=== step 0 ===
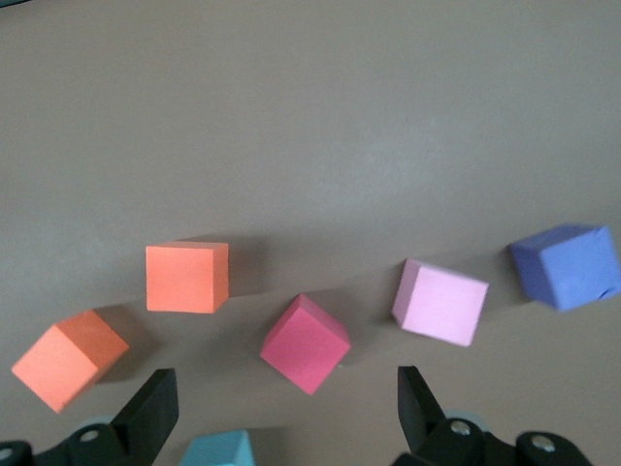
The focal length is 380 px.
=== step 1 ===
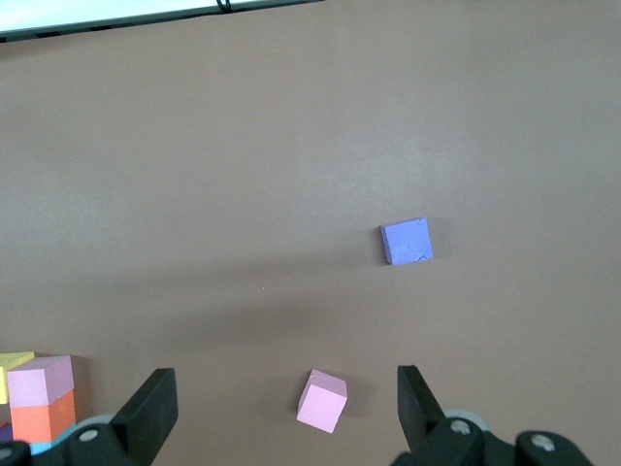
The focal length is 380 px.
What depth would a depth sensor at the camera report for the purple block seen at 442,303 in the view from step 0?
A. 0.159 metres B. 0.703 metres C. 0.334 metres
C.
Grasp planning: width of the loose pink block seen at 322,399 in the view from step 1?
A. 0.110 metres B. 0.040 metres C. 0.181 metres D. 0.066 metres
D.
